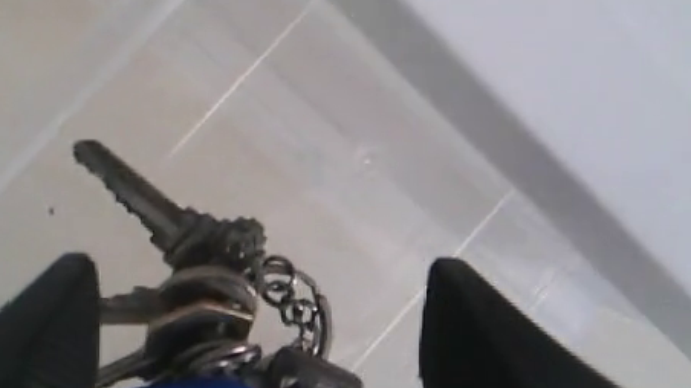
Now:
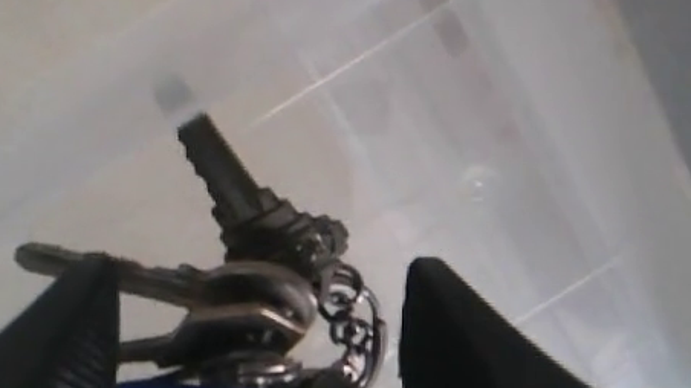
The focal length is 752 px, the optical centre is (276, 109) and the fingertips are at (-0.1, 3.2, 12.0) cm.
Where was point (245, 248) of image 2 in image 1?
[184, 262]
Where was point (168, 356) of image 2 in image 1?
[143, 365]
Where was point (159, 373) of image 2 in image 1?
[142, 383]
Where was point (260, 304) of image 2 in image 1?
[207, 302]
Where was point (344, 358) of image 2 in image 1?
[300, 336]
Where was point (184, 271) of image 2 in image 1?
[138, 292]
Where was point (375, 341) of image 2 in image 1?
[321, 314]
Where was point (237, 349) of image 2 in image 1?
[198, 343]
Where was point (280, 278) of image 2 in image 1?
[217, 277]
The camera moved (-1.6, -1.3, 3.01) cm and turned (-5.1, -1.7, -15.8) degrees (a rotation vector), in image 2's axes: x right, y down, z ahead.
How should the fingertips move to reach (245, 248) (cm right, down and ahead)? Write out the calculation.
Match in image 1: (184, 262)
Lens distortion: small
With the camera's turn undone = (184, 262) rotated by (5.1, 1.7, 15.8) degrees = (179, 167)
Shift in y = 167 - 248 = -81 px
Pixels from centre = 167 - 109 = 58 px
Depth = (focal length × move down - pixels from centre × move ahead) / shift = (752 × (-1.3) - 58 × 3.01) / (-81) = (-977.6 - 174.58) / (-81) = -1152.18 / (-81) = 14.2 cm
Right of the camera = (x - centre x) × depth / focal length = (245 - 276) × 14.2 / 752 = -0.6 cm
Down from the camera = (y - centre y) × depth / focal length = (248 - 109) × 14.2 / 752 = 2.6 cm
From the fingertips = (right, down, depth) - fingertips = (-0.6, 2.6, 14.2) - (-0.1, 3.2, 12.0) = (-0.5, -0.6, 2.2) cm
Would the fingertips close on that exact spot? no
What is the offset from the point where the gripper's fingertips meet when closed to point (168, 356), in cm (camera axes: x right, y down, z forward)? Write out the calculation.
Match in image 1: (143, 365)
Lens distortion: small
With the camera's turn undone = (143, 365) rotated by (5.1, 1.7, 15.8) degrees = (115, 251)
Shift in y = 251 - 356 = -105 px
Pixels from centre = 251 - 109 = 142 px
Depth = (focal length × move down - pixels from centre × move ahead) / shift = (752 × (-1.3) - 142 × 3.01) / (-105) = (-977.6 - 427.42) / (-105) = -1405.02 / (-105) = 13.4 cm
Right of the camera = (x - centre x) × depth / focal length = (168 - 276) × 13.4 / 752 = -1.9 cm
Down from the camera = (y - centre y) × depth / focal length = (356 - 109) × 13.4 / 752 = 4.4 cm
From the fingertips = (right, down, depth) - fingertips = (-1.9, 4.4, 13.4) - (-0.1, 3.2, 12.0) = (-1.8, 1.2, 1.4) cm
Would the fingertips close on that exact spot? maybe
